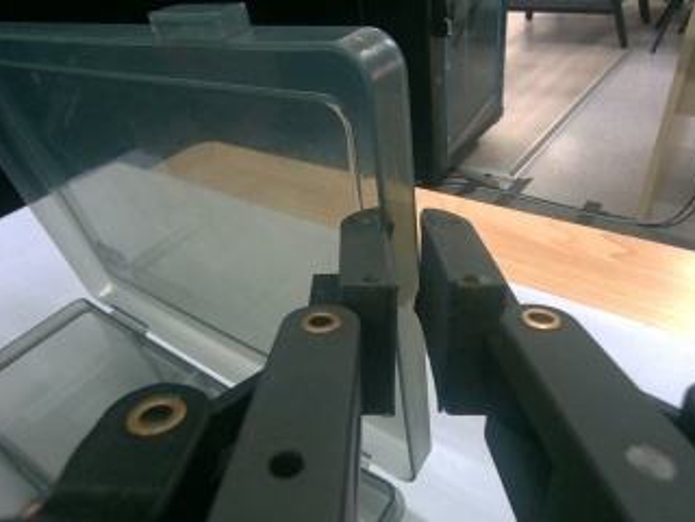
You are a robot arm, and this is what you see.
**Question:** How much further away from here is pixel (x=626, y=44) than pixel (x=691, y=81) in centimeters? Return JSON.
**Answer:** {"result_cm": 154}

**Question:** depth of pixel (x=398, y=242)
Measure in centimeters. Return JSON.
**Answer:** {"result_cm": 11}

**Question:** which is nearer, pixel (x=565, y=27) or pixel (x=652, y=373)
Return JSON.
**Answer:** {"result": "pixel (x=652, y=373)"}

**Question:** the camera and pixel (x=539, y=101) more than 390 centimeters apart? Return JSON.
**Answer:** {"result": false}

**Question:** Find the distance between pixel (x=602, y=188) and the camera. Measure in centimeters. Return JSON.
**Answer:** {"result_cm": 155}

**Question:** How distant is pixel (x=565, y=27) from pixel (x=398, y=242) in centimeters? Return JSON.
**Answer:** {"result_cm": 372}

